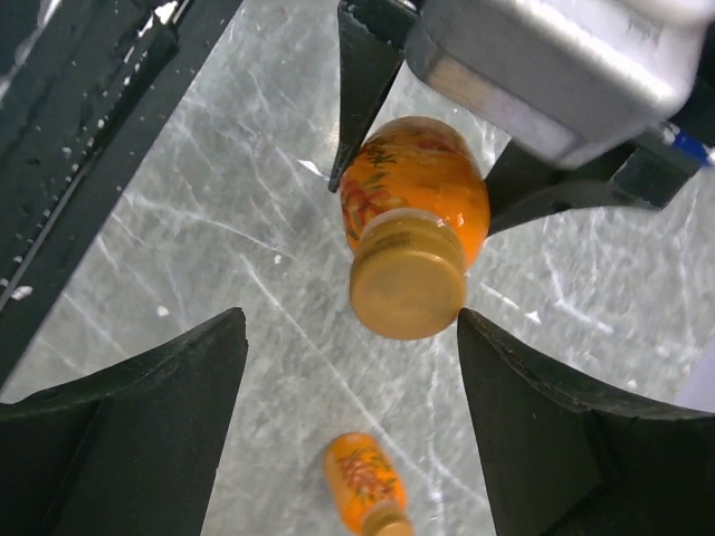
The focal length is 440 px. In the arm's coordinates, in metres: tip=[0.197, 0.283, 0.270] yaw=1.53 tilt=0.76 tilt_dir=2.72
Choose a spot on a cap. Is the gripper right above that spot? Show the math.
Cap: pixel (408, 285)
Where the gripper would land: (350, 319)
Error right in the image ≈ 0.016 m
Error up in the image ≈ 0.013 m
Image right, in the arm's axes = (cos(yaw), sin(yaw)) = (cos(1.53), sin(1.53)) = (0.041, 0.999)
Image up, in the arm's axes = (-sin(yaw), cos(yaw)) = (-0.999, 0.041)
Move = error right × image right + error up × image up = 0.016 × (0.041, 0.999) + 0.013 × (-0.999, 0.041) = (-0.012, 0.017) m
New position = tip + move = (0.197, 0.283) + (-0.012, 0.017) = (0.185, 0.300) m
Length of the move = √((-0.012)² + 0.017²) = 0.021 m
Lined up (within 0.02 m)? 0.021 ≥ 0.02, so no
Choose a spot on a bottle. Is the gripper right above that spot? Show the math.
Bottle: pixel (413, 190)
Where the gripper would land: (350, 319)
Error right in the image ≈ 0.030 m
Error up in the image ≈ 0.042 m
Image right, in the arm's axes = (cos(yaw), sin(yaw)) = (cos(1.53), sin(1.53)) = (0.041, 0.999)
Image up, in the arm's axes = (-sin(yaw), cos(yaw)) = (-0.999, 0.041)
Move = error right × image right + error up × image up = 0.030 × (0.041, 0.999) + 0.042 × (-0.999, 0.041) = (-0.041, 0.032) m
New position = tip + move = (0.197, 0.283) + (-0.041, 0.032) = (0.156, 0.315) m
Length of the move = √((-0.041)² + 0.032²) = 0.052 m
Lined up (within 0.02 m)? 0.052 ≥ 0.02, so no
